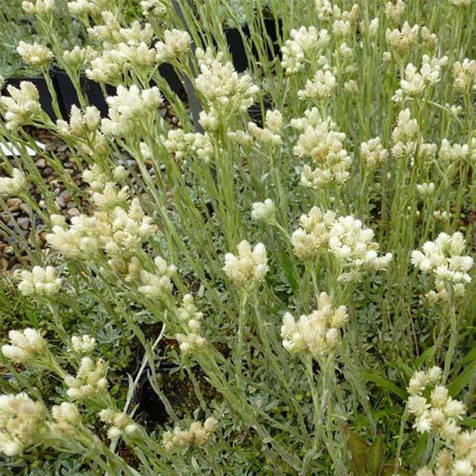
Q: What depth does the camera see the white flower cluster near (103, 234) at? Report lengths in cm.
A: 44.0 centimeters
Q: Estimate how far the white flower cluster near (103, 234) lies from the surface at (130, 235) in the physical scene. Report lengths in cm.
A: 1.4 centimeters
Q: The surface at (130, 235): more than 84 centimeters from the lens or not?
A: no
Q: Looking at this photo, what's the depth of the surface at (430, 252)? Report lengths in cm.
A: 45.1 centimeters
